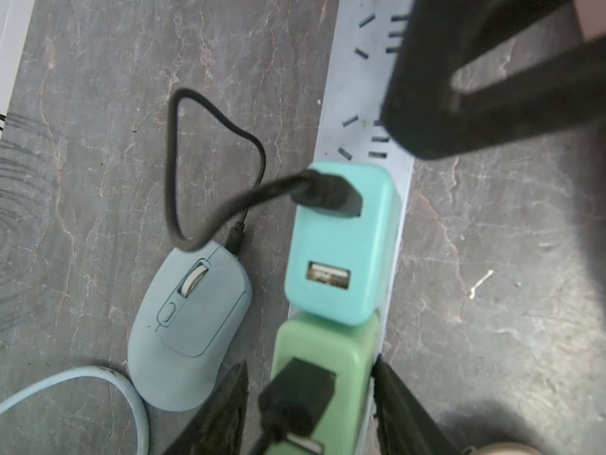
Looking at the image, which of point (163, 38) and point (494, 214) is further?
point (163, 38)

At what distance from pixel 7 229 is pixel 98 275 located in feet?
0.50

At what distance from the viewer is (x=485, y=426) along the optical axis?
114 millimetres

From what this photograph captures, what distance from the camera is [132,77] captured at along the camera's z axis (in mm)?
211

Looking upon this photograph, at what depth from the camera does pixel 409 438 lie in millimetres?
61

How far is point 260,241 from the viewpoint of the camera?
0.528 ft

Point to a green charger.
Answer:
(321, 355)

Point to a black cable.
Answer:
(229, 215)

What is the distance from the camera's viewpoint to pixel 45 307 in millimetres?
243

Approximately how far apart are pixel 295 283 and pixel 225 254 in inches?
3.44

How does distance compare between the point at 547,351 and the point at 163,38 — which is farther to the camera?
the point at 163,38

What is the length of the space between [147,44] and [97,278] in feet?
0.60

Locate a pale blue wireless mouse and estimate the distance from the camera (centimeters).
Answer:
(188, 330), 13.8 centimeters

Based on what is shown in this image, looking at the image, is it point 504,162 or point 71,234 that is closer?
point 504,162

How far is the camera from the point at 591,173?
0.341 ft

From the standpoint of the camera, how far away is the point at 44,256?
9.73 inches

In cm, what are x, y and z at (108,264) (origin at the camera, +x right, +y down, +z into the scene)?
(-15.9, 2.8, 21.3)

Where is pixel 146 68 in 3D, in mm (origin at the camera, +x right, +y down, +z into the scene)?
(-123, -117, 205)

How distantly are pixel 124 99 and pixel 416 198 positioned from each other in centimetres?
23.5

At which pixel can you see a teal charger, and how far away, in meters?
[341, 244], 0.068 meters

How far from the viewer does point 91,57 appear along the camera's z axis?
0.23 m
